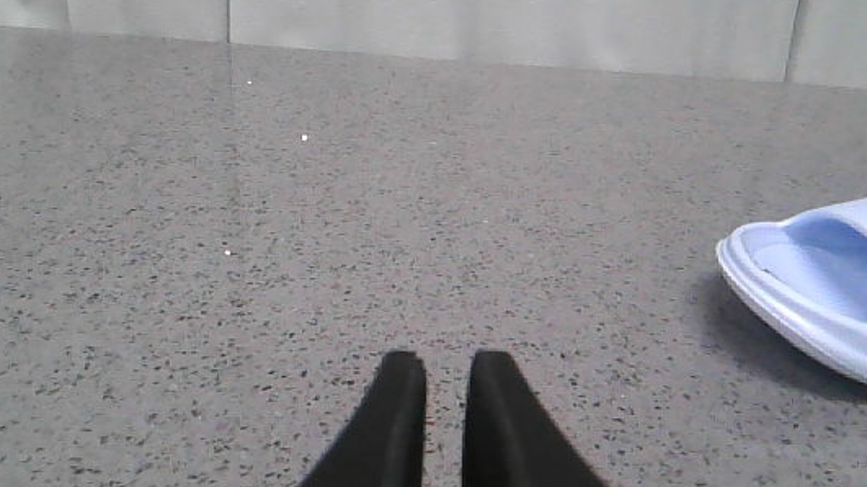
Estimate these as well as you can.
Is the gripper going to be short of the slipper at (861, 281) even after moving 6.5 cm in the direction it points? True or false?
true
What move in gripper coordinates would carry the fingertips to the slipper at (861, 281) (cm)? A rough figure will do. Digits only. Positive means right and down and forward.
15, 6, 16
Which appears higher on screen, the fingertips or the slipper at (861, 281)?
the slipper at (861, 281)
